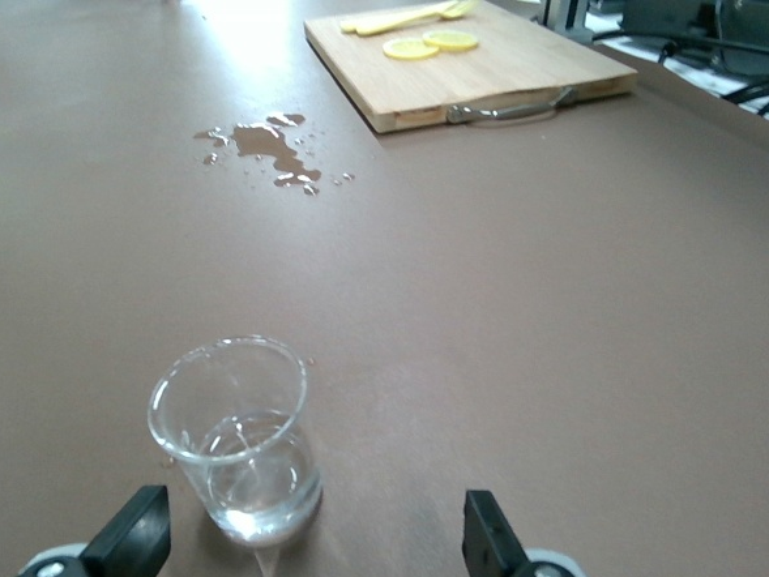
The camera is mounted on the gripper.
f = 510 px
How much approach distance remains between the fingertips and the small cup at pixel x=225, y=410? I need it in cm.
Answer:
4.7
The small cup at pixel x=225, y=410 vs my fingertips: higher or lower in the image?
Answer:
higher
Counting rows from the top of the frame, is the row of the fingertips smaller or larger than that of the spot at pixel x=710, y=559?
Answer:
smaller
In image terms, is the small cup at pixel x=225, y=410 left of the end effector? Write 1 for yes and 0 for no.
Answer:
1
